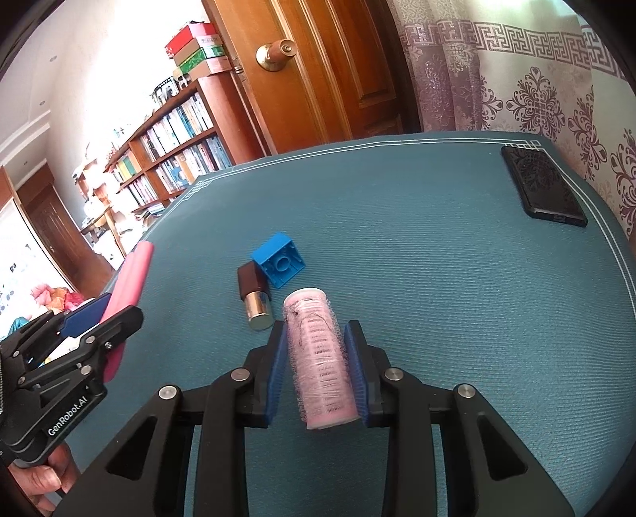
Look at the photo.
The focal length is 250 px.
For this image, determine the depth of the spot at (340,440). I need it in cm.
10.3 cm

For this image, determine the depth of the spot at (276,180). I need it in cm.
36.1 cm

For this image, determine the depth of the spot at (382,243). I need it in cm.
19.3 cm

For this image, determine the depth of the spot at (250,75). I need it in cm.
36.8 cm

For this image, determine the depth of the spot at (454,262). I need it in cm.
15.5 cm

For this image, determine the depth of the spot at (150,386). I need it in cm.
16.3 cm

